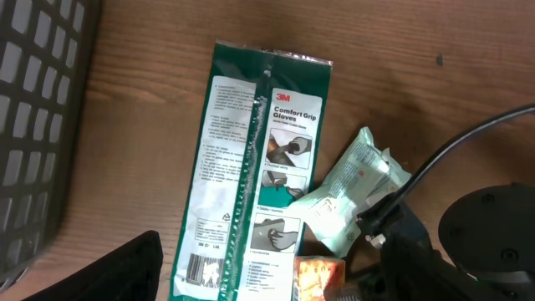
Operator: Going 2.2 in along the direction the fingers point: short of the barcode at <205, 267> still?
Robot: Yes
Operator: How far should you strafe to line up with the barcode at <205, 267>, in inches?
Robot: left: 2.6
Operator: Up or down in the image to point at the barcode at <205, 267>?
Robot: down
